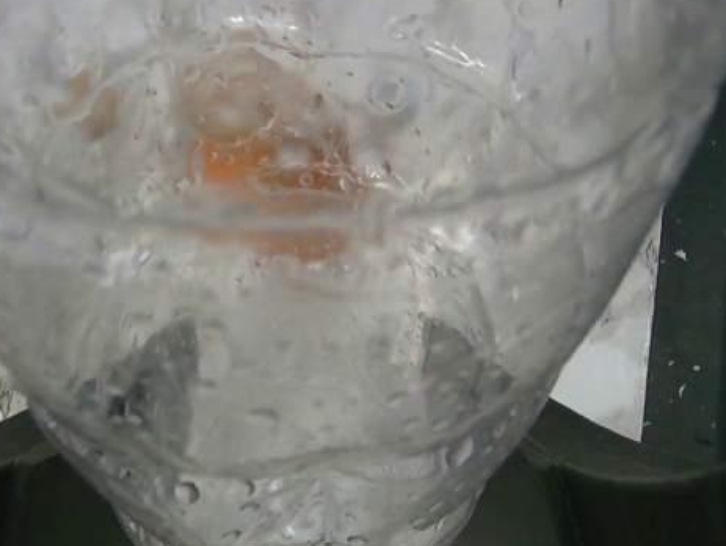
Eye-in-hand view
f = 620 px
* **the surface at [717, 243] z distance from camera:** 27.7 cm
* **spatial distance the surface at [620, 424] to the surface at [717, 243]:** 9.3 cm
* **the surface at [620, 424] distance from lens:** 25.5 cm
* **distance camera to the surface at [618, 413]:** 25.7 cm
